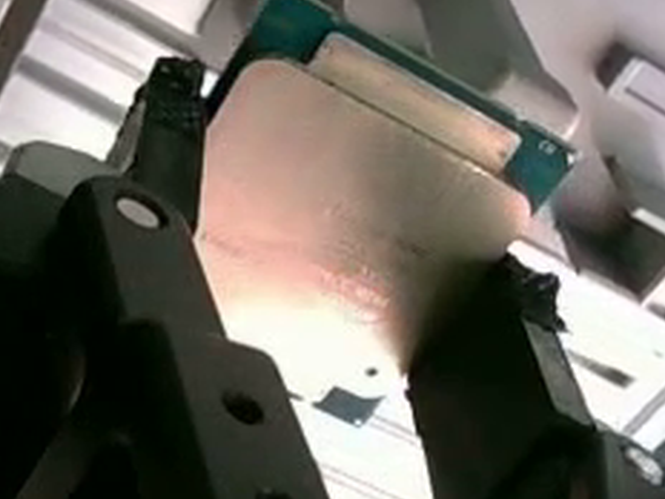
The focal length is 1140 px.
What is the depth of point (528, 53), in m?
0.321
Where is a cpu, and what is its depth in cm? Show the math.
Position in the image: (394, 164)
Edges: (203, 137), (465, 286)
Size in the image = sqrt((465 - 203)**2 + (286 - 137)**2) = 301 px
Actual size ~ 4.0 cm
Distance = focal length * actual size / size in the image = 1140 * 4.0 / 301 = 15.1 cm
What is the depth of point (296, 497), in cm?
8.0
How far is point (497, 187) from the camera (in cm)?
14.2
